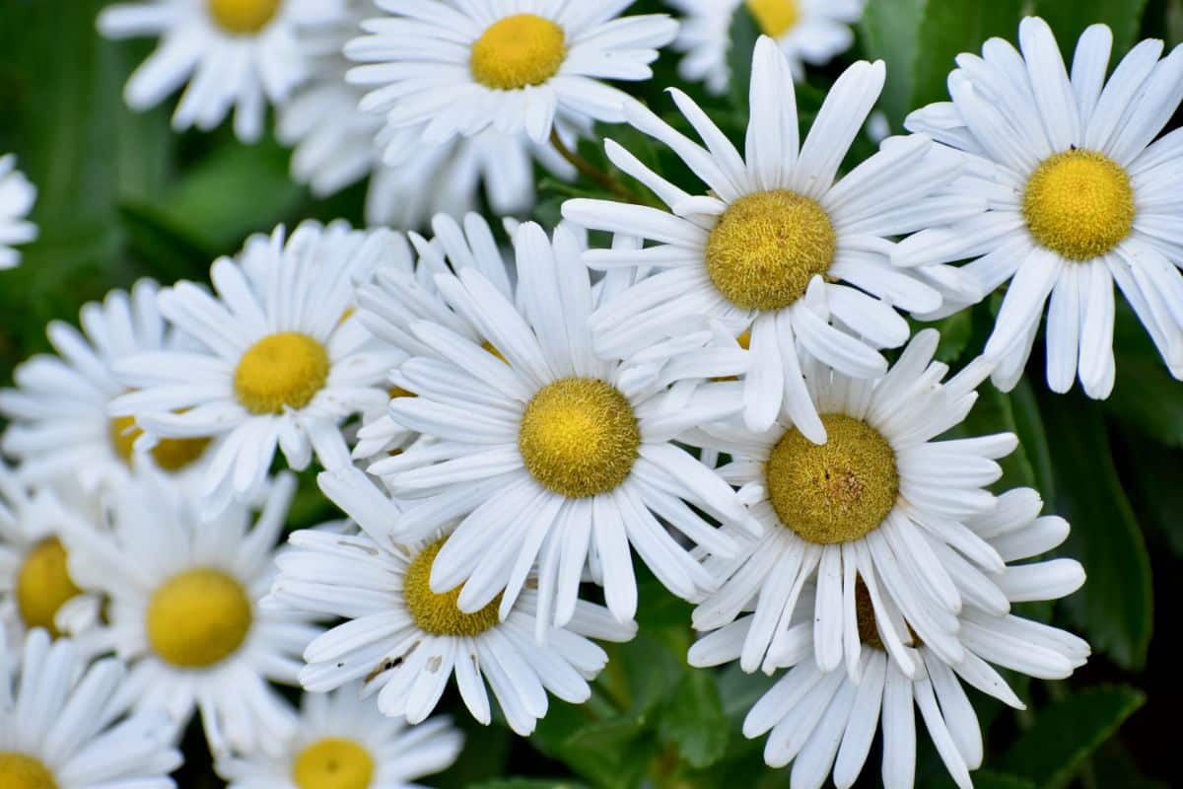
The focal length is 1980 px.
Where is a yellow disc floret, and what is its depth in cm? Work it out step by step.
Position in the image: (769, 249)
Edge pixels: (715, 283), (827, 214)
Apparent span = √((827 - 715)² + (283 - 214)²) = 132 px
Real span ≈ 2.0 cm
Distance from the camera = focal length · real span / apparent span = 1980 · 2.0 / 132 = 30.0 cm
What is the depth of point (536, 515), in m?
0.298
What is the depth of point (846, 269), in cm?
29.4
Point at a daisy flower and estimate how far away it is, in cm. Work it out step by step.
Position in the image: (780, 239)
Edge pixels: (591, 318), (978, 200)
Apparent span = √((978 - 591)² + (318 - 200)²) = 405 px
Real span ≈ 6.0 cm
Distance from the camera = focal length · real span / apparent span = 1980 · 6.0 / 405 = 29.3 cm
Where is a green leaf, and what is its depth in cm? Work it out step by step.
Position in the image: (1100, 533)
Edge pixels: (1067, 395), (1131, 668)
Apparent span = √((1131 - 1067)² + (668 - 395)²) = 280 px
Real span ≈ 5.2 cm
Distance from the camera = focal length · real span / apparent span = 1980 · 5.2 / 280 = 36.8 cm
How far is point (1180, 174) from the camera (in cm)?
30.0
